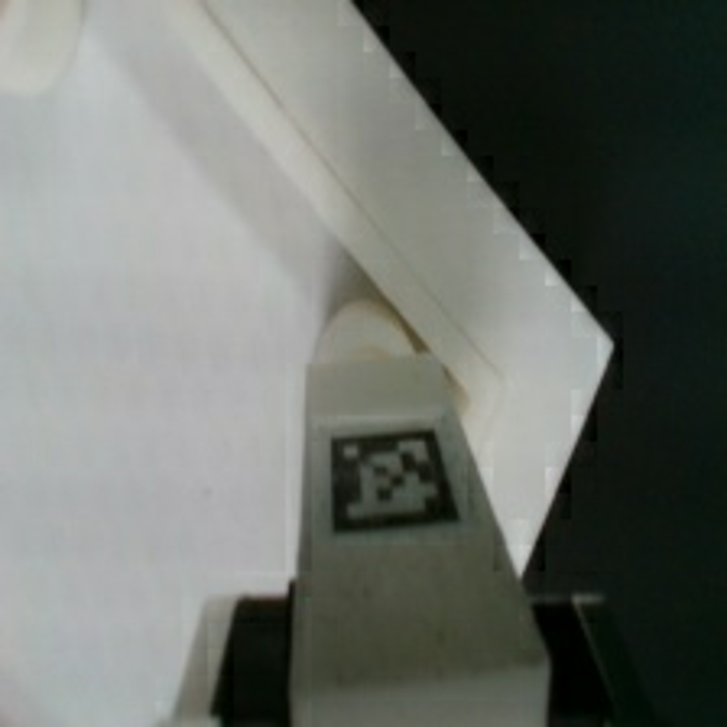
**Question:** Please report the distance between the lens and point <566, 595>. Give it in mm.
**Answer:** 166 millimetres

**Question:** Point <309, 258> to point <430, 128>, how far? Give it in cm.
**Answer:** 4 centimetres

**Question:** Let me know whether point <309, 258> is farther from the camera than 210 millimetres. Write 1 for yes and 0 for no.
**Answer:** 0

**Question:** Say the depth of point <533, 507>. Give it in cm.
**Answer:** 13 centimetres

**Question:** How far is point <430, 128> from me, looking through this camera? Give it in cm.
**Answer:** 12 centimetres

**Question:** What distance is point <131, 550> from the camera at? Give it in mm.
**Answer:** 156 millimetres

